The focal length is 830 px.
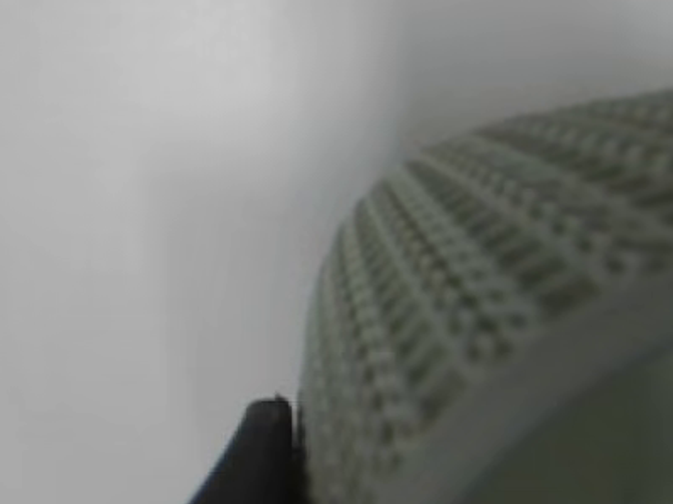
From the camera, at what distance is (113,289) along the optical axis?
0.23 meters

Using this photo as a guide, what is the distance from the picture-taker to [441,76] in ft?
0.68

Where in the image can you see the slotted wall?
[557,203]

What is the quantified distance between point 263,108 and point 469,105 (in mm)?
52

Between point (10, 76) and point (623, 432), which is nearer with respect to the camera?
point (623, 432)

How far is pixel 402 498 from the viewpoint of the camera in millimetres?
79

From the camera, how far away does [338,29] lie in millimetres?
206

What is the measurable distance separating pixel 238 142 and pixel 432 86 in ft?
0.17

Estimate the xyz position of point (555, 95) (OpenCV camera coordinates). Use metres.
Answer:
(0.053, -0.038, 0.206)

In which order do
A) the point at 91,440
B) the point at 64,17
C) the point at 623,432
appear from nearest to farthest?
the point at 623,432
the point at 64,17
the point at 91,440

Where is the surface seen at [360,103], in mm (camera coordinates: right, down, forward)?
(6, -38, 211)

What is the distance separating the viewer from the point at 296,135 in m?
0.21

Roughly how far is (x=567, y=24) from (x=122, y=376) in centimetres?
15.1

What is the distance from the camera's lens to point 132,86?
214 millimetres

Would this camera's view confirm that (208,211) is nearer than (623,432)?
No

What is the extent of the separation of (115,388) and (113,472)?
0.03 meters

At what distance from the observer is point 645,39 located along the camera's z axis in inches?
7.94

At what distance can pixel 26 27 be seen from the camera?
21.2 centimetres
